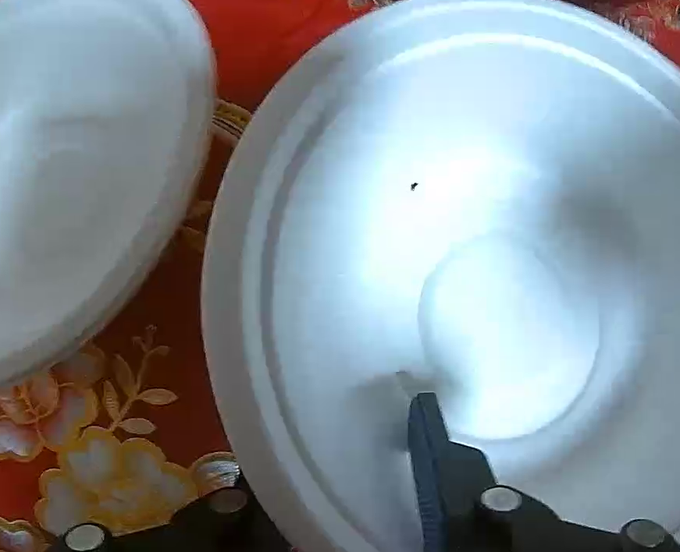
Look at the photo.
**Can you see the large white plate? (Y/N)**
Y

